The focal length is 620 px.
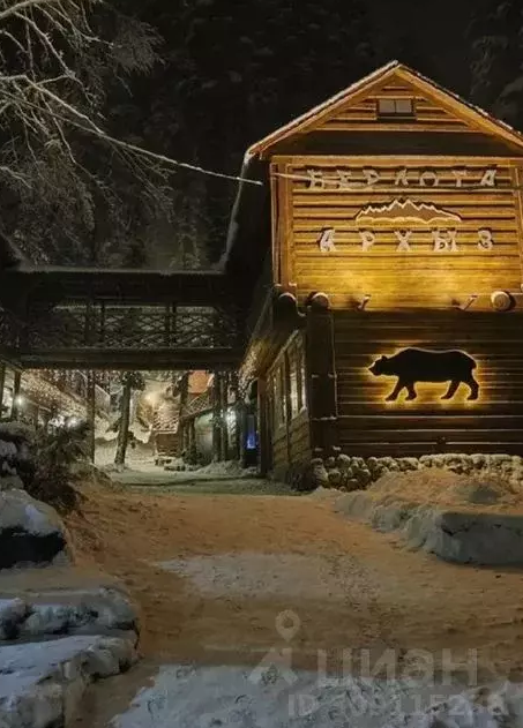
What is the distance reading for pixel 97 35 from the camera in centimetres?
1335

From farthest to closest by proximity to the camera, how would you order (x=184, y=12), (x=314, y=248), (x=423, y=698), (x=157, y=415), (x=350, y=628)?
(x=157, y=415) → (x=184, y=12) → (x=314, y=248) → (x=350, y=628) → (x=423, y=698)

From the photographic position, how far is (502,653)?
15.0ft

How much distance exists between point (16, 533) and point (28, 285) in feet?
66.1

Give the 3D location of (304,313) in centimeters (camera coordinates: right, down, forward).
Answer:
(99, -119, 1460)

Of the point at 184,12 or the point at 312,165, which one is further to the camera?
the point at 184,12

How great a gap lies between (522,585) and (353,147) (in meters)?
11.9

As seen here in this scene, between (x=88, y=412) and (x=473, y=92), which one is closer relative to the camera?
(x=473, y=92)

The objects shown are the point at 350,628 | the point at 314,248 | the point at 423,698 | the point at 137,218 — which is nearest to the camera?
the point at 423,698

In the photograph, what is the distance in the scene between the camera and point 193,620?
5.33 meters

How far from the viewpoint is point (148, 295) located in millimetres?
24697

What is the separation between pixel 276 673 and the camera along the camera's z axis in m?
4.08

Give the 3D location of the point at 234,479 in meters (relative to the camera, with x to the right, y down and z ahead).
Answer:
(-0.90, 3.88, 21.07)

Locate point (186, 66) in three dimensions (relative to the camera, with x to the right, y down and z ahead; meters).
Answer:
(-4.91, -19.48, 40.40)

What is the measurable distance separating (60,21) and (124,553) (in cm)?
1164

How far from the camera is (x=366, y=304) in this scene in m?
14.6

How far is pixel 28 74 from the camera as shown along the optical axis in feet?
41.2

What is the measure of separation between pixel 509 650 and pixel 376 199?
12466 mm

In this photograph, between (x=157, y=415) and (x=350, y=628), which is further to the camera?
(x=157, y=415)

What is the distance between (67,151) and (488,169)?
10.2 metres

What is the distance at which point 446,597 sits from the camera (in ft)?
20.0

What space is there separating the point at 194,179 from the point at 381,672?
39013 millimetres

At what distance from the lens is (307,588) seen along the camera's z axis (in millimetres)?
6367
